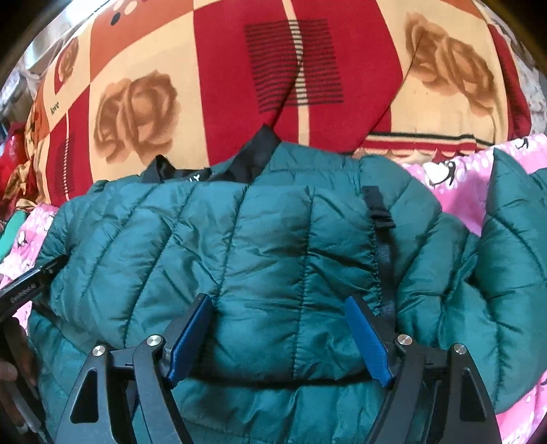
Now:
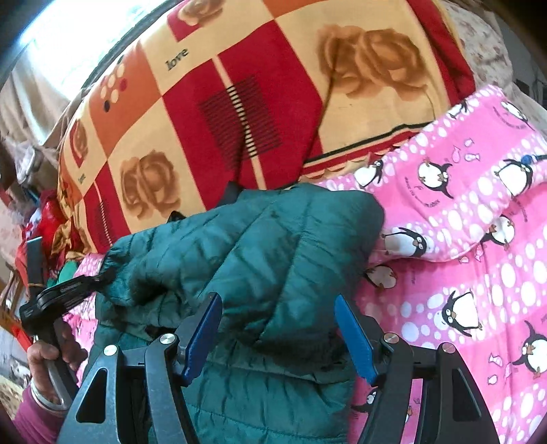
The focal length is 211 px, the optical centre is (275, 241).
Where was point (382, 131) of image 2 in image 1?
[451, 133]
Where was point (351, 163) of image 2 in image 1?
[418, 154]
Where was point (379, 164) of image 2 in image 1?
[452, 165]
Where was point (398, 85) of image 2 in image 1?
[469, 97]
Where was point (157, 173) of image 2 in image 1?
[150, 101]
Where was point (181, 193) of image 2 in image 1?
[177, 133]
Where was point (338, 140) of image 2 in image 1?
[409, 123]
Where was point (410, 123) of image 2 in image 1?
[476, 137]
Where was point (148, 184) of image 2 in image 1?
[133, 116]
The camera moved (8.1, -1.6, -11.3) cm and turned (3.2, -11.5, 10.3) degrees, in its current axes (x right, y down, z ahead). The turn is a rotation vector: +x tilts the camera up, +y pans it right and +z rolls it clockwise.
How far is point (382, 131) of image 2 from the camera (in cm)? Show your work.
Same point in image 1: (451, 133)
Lens distortion: too large to triangulate
Depth by eye ≈ 25.5 cm
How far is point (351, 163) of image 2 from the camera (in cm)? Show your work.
Same point in image 1: (418, 154)
Lens distortion: too large to triangulate
Depth by eye ≈ 28.6 cm
